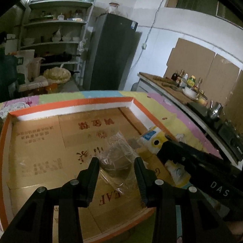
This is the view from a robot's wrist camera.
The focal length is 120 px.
With point <124, 210> set to zero depth, point <177, 114> sits at 10 in.
The photo places point <107, 133> at a depth of 8 in.
In camera coordinates, point <121, 84> has a depth of 86 in.
From the look of it, point <149, 126> is 10 in from the camera.
Point <25, 84> lies at roughly 24 in from the camera.
